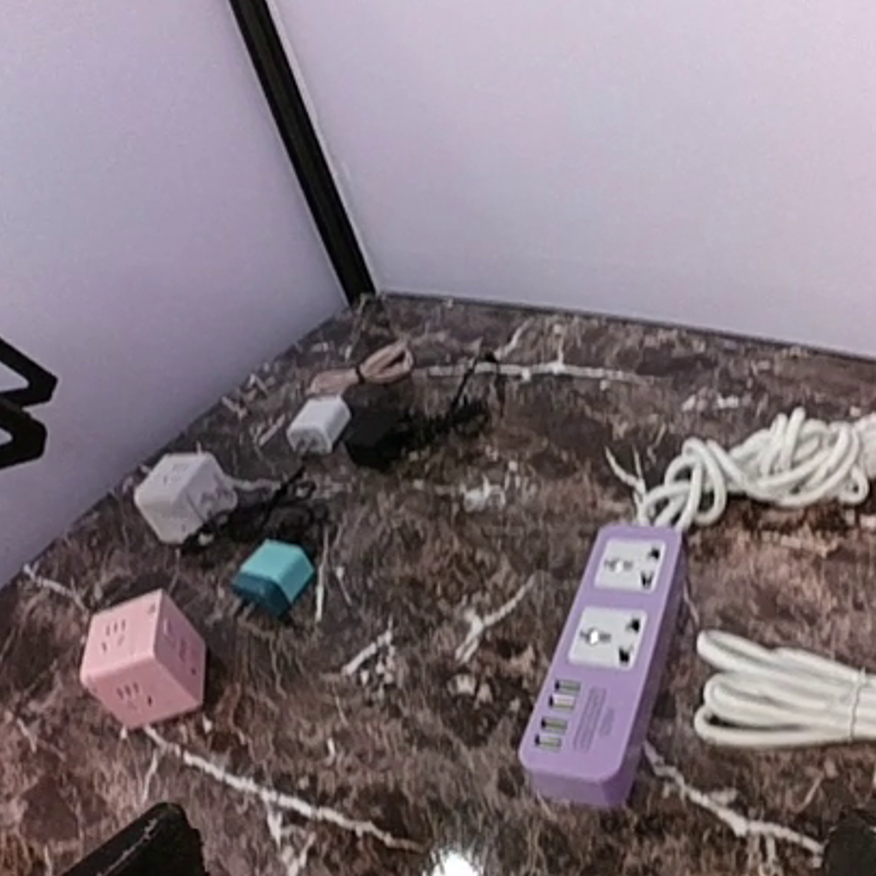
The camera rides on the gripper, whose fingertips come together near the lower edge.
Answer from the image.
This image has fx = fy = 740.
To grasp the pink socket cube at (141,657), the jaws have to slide left.
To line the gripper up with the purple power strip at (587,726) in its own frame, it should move 3.3 cm right and 15.1 cm down.
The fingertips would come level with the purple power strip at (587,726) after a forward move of 18.4 cm.
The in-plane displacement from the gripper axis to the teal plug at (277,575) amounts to 15.8 cm left and 16.9 cm down.
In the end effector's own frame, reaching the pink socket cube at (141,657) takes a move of 22.2 cm left, 17.4 cm down and 24.9 cm forward.
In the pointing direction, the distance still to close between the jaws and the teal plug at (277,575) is 33.7 cm.
